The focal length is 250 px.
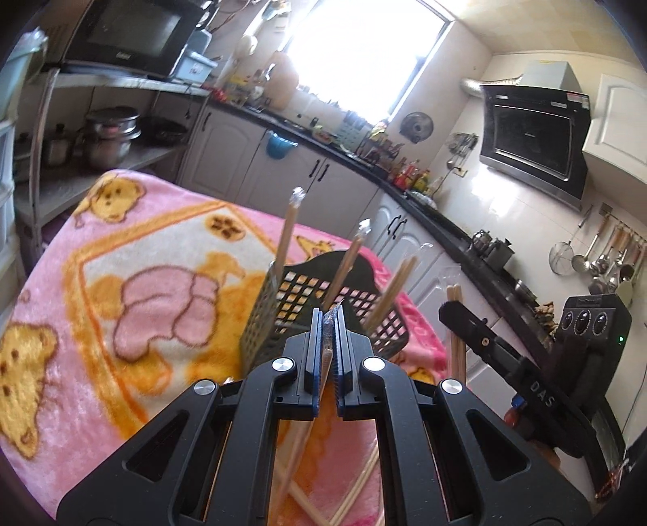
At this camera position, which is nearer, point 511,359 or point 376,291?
point 511,359

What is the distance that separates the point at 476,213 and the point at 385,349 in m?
1.546

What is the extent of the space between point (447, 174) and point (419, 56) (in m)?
1.216

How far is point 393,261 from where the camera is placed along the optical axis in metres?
1.209

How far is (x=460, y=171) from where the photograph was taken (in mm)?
1667

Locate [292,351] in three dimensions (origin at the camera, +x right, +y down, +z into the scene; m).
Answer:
(-0.011, 0.035, 0.088)

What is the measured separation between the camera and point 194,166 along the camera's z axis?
1.363 metres

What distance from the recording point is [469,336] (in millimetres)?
137

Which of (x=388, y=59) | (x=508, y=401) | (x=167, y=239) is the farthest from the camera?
(x=388, y=59)

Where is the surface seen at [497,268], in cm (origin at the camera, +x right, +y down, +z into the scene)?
(91.4, 5.1, 107.3)

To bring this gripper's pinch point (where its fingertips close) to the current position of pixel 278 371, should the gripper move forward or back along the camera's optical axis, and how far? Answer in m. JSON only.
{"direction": "back", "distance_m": 0.059}

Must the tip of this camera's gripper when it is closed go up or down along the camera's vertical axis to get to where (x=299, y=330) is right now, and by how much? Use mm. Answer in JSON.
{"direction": "down", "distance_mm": 30}

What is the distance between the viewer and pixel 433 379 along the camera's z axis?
415 millimetres

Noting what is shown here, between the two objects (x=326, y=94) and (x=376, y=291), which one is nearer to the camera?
(x=376, y=291)

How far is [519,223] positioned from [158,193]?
1619 mm

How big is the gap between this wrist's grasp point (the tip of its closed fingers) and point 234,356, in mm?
192

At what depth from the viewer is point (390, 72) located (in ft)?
5.622

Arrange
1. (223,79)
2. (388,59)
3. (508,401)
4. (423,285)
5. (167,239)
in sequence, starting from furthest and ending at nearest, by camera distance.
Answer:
(388,59) → (223,79) → (423,285) → (508,401) → (167,239)

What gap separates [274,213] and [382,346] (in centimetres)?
145.3

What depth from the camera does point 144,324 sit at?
228mm

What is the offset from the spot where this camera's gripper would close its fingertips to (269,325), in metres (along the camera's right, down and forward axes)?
(-0.046, 0.024, 0.078)

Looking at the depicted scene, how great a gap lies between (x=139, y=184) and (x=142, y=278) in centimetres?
27.4

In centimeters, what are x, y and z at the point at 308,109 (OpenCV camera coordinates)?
(-11.6, -119.9, 175.9)

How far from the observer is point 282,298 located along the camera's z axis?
0.283m

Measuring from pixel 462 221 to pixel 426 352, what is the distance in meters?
1.377

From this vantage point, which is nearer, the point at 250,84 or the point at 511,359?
the point at 511,359

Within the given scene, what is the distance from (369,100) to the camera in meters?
1.831
